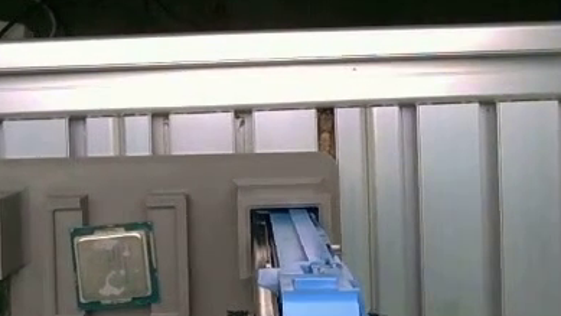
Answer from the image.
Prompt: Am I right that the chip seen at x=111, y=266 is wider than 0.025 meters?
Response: Yes.

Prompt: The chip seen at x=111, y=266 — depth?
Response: Approximately 0.253 meters.

